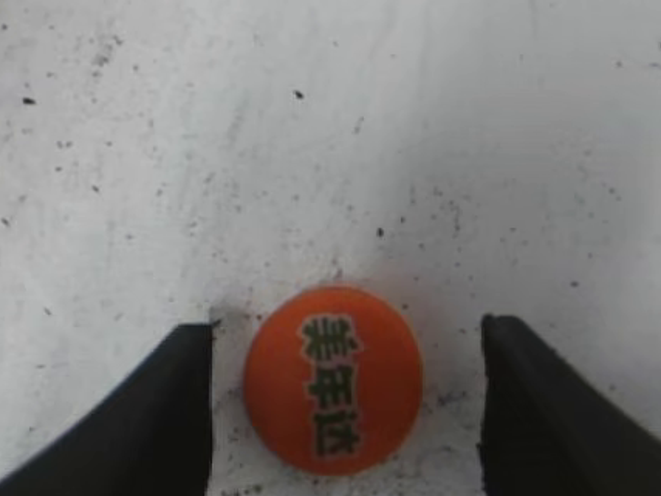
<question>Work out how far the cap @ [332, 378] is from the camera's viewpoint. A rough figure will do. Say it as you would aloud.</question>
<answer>five inches</answer>
